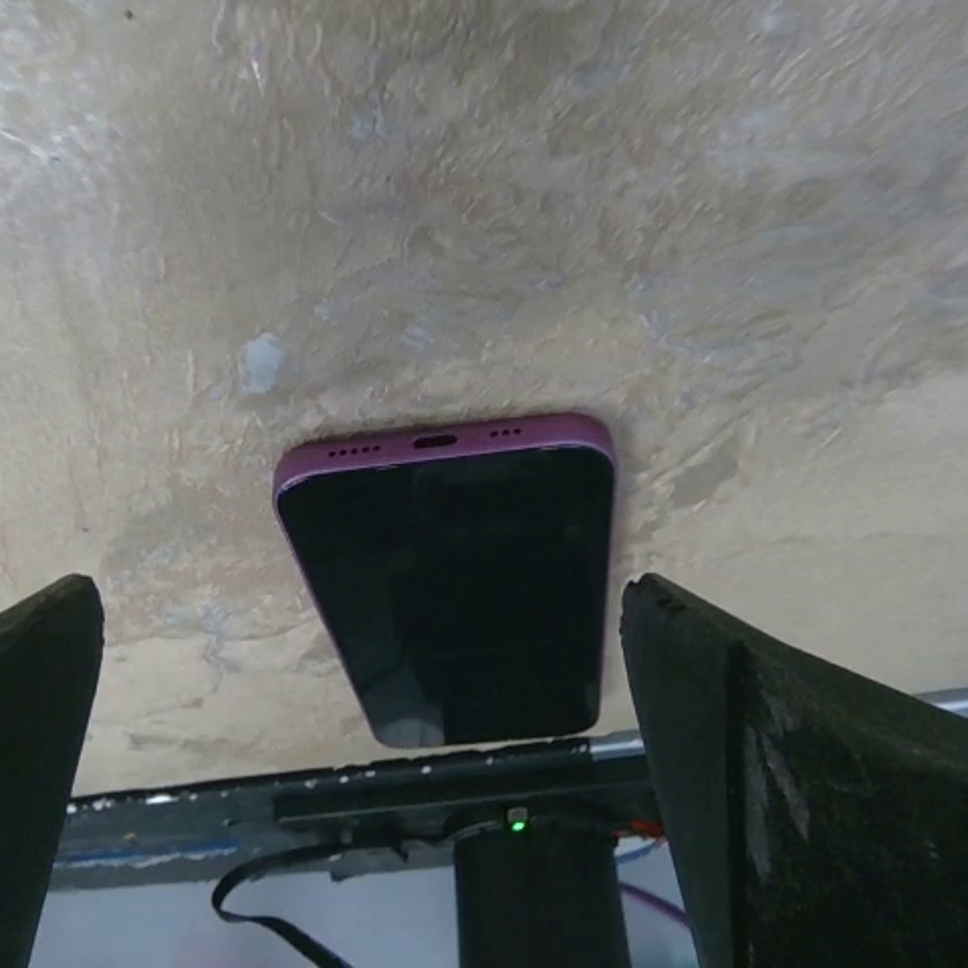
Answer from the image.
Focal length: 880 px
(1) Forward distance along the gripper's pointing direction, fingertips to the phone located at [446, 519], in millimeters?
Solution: Looks like 32 mm.
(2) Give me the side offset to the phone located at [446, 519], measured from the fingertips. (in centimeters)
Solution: 1.8 cm right.
